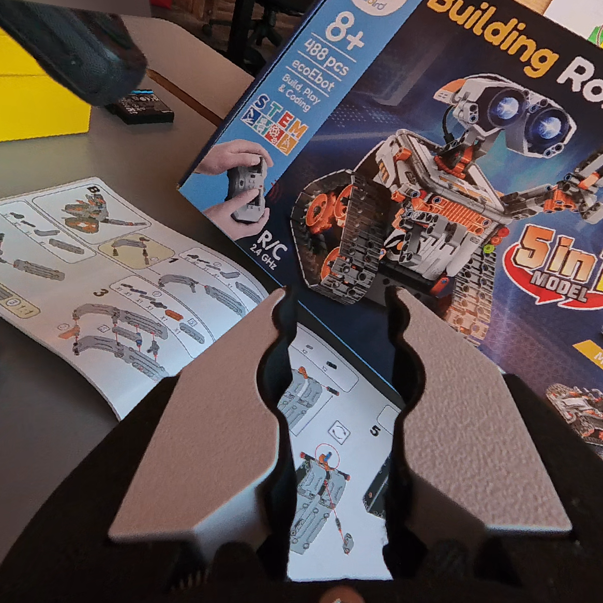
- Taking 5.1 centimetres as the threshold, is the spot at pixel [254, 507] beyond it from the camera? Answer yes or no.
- Yes.
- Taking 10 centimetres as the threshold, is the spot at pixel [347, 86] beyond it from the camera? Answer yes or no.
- Yes.
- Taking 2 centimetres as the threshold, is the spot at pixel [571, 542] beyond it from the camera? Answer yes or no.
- Yes.
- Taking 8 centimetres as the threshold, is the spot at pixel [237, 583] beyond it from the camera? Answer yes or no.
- No.
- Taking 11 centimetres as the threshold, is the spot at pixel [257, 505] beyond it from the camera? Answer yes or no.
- No.
